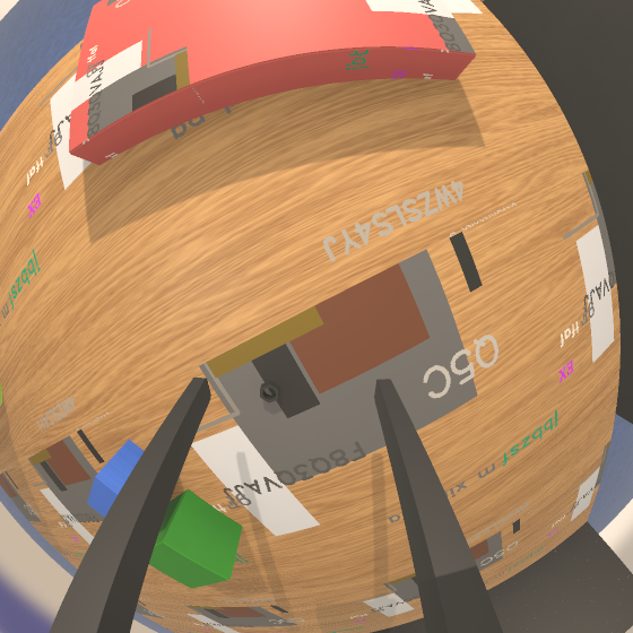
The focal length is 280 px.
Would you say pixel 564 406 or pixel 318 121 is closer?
pixel 318 121

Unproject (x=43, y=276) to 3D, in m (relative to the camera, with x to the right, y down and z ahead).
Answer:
(-0.190, -0.028, 0.129)

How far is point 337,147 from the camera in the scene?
12.1cm

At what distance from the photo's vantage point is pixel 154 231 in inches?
5.00

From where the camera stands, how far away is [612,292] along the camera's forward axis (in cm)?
13.8

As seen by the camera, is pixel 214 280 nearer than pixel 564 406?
Yes

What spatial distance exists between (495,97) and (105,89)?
226 millimetres

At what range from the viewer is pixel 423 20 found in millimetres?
79

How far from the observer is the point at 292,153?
0.399 feet

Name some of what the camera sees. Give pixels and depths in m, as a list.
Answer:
- nut [269, 397]: 0.143 m
- block [196, 543]: 0.126 m
- book [241, 58]: 0.085 m

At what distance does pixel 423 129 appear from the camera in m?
0.119

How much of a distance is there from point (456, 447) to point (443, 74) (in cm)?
23.0

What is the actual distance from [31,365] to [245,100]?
0.249 meters

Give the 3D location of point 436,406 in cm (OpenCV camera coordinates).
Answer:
(7.1, 5.3, 14.9)

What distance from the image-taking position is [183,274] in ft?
0.433

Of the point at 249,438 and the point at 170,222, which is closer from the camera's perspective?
the point at 170,222

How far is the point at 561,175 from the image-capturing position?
0.400 feet

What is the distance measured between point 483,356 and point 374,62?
17.1 cm
